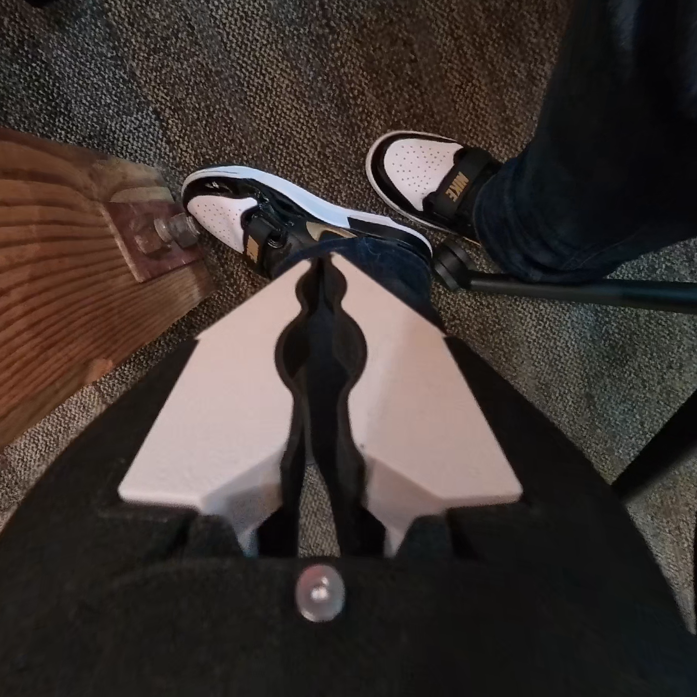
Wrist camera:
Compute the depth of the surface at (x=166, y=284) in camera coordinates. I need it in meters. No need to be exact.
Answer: It's roughly 0.43 m from the lens.
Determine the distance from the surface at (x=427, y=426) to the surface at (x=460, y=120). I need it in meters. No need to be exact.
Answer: Around 0.58 m.
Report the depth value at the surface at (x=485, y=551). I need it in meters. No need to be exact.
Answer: About 0.06 m.
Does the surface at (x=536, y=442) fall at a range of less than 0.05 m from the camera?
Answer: no
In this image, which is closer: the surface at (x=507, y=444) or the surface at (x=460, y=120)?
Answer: Going with the surface at (x=507, y=444).
